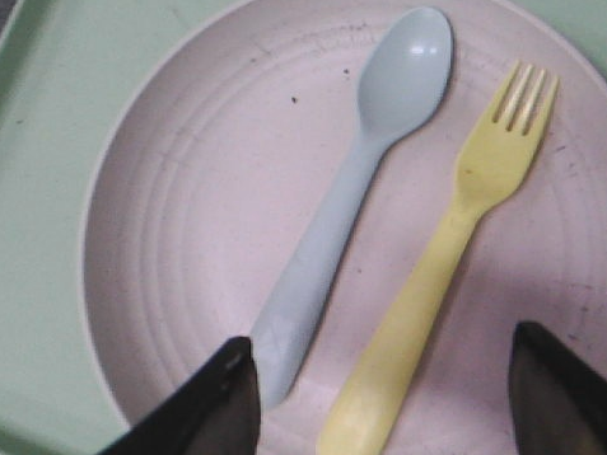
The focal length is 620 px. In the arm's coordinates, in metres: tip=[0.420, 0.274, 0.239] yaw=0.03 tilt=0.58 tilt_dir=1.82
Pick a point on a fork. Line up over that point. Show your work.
Fork: pixel (432, 298)
Spot straight below the gripper: (436, 357)
Error right in the image ≈ 0.000 m
Error up in the image ≈ 0.021 m
Image right, in the arm's axes = (cos(yaw), sin(yaw)) = (cos(0.03), sin(0.03)) = (1.000, 0.030)
Image up, in the arm's axes = (-sin(yaw), cos(yaw)) = (-0.030, 1.000)
Move = error right × image right + error up × image up = 0.000 × (1.000, 0.030) + 0.021 × (-0.030, 1.000) = (-0.001, 0.021) m
Goal = tip + move = (0.420, 0.274) + (-0.001, 0.021) = (0.419, 0.295) m
Distance to move = √((-0.001)² + 0.021²) = 0.021 m
Lined up before moving (within 0.02 m)? 0.021 ≥ 0.02, so no
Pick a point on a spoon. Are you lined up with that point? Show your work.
Spoon: pixel (344, 207)
Spot straight below the gripper: (436, 357)
Error right in the image ≈ -0.030 m
Error up in the image ≈ 0.054 m
Image right, in the arm's axes = (cos(yaw), sin(yaw)) = (cos(0.03), sin(0.03)) = (1.000, 0.030)
Image up, in the arm's axes = (-sin(yaw), cos(yaw)) = (-0.030, 1.000)
Move = error right × image right + error up × image up = -0.030 × (1.000, 0.030) + 0.054 × (-0.030, 1.000) = (-0.032, 0.053) m
Goal = tip + move = (0.420, 0.274) + (-0.032, 0.053) = (0.388, 0.327) m
Distance to move = √((-0.032)² + 0.053²) = 0.062 m
Lined up (within 0.02 m)? 0.062 ≥ 0.02, so no
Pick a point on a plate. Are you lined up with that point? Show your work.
Plate: pixel (178, 234)
Spot straight below the gripper: (436, 357)
Error right in the image ≈ -0.094 m
Error up in the image ≈ 0.047 m
Image right, in the arm's axes = (cos(yaw), sin(yaw)) = (cos(0.03), sin(0.03)) = (1.000, 0.030)
Image up, in the arm's axes = (-sin(yaw), cos(yaw)) = (-0.030, 1.000)
Move = error right × image right + error up × image up = -0.094 × (1.000, 0.030) + 0.047 × (-0.030, 1.000) = (-0.095, 0.044) m
Goal = tip + move = (0.420, 0.274) + (-0.095, 0.044) = (0.325, 0.318) m
Distance to move = √((-0.095)² + 0.044²) = 0.105 m
Lined up (within 0.02 m)? 0.105 ≥ 0.02, so no
